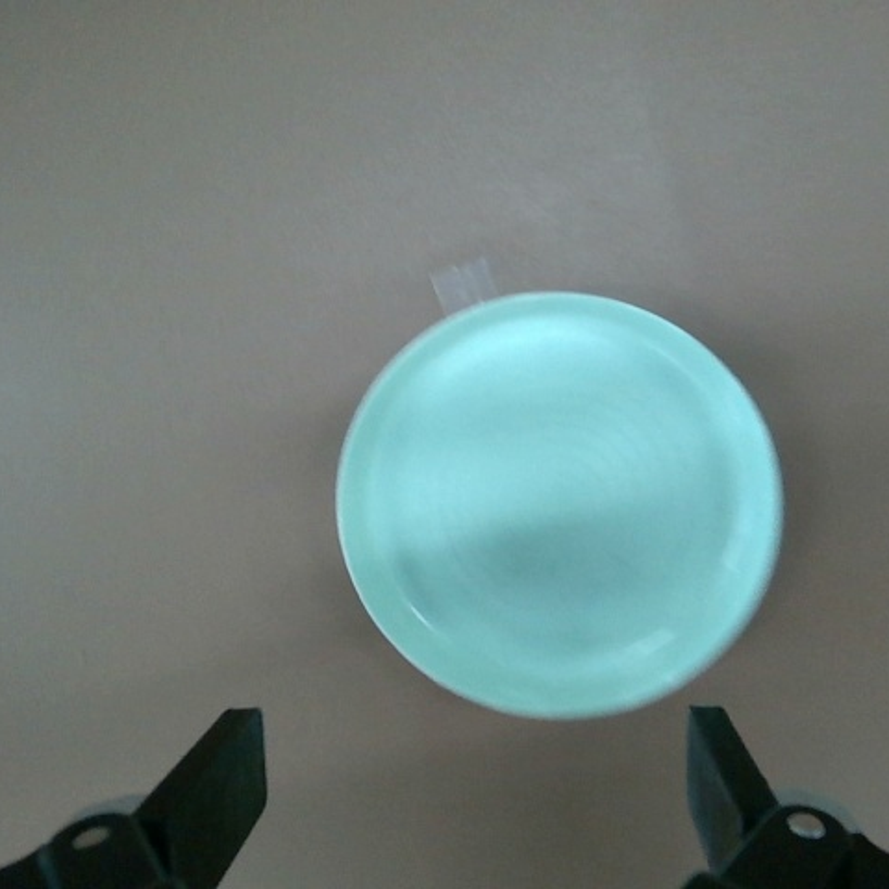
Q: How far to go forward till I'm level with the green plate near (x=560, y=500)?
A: 154 millimetres
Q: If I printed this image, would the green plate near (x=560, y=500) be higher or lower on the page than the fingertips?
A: Higher
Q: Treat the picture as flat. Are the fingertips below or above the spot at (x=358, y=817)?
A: Above
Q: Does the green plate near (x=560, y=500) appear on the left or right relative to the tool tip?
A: Right
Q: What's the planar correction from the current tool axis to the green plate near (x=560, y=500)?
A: Right 27 millimetres; up 28 millimetres
